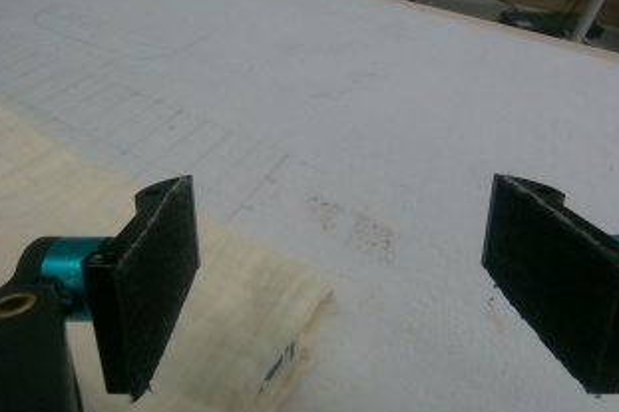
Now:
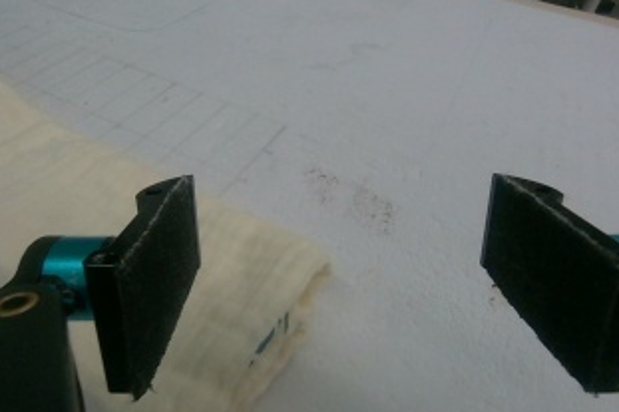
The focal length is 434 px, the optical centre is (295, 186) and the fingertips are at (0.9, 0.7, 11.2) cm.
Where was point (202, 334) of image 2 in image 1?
[212, 361]
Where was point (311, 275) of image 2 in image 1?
[316, 303]
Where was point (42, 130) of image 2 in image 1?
[54, 156]
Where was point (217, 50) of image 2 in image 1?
[222, 78]
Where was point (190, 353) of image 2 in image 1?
[201, 379]
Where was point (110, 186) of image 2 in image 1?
[121, 213]
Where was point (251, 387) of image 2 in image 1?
out of view
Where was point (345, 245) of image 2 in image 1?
[347, 273]
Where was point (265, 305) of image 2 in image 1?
[273, 333]
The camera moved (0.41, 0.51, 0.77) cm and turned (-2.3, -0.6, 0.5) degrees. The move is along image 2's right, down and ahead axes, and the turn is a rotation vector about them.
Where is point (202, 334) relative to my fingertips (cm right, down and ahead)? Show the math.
Same point in image 1: (212, 361)
Lens distortion: small
With the camera's turn undone = (212, 361) rotated by (2.3, 0.6, -0.5) degrees = (219, 341)
Parallax in x = 219 - 202 = 17 px
Pixels from centre = 219 - 295 = -76 px
Depth = (focal length × move right - pixels from centre × move ahead) / parallax = (434 × 0.41 - (-76) × 0.77) / 17 = (177.94 - (-58.52)) / 17 = 236.46 / 17 = 13.9 cm
Right of the camera = (x - centre x) × depth / focal length = (202 - 295) × 13.9 / 434 = -3.0 cm
Down from the camera = (y - centre y) × depth / focal length = (334 - 186) × 13.9 / 434 = 4.7 cm
From the fingertips = (right, down, depth) - fingertips = (-3.0, 4.7, 13.9) - (0.9, 0.7, 11.2) = (-3.9, 4.0, 2.7) cm
Between the fingers? no
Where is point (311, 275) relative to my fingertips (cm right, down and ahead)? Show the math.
Same point in image 1: (316, 303)
Lens distortion: small
With the camera's turn undone = (316, 303) rotated by (2.3, 0.6, -0.5) degrees = (321, 284)
Parallax in x = 321 - 311 = 10 px
Pixels from centre = 321 - 295 = 26 px
Depth = (focal length × move right - pixels from centre × move ahead) / parallax = (434 × 0.41 - 26 × 0.77) / 10 = (177.94 - 20.02) / 10 = 157.92 / 10 = 15.8 cm
Right of the camera = (x - centre x) × depth / focal length = (311 - 295) × 15.8 / 434 = 0.6 cm
Down from the camera = (y - centre y) × depth / focal length = (275 - 186) × 15.8 / 434 = 3.2 cm
From the fingertips = (right, down, depth) - fingertips = (0.6, 3.2, 15.8) - (0.9, 0.7, 11.2) = (-0.3, 2.5, 4.6) cm
Between the fingers? no
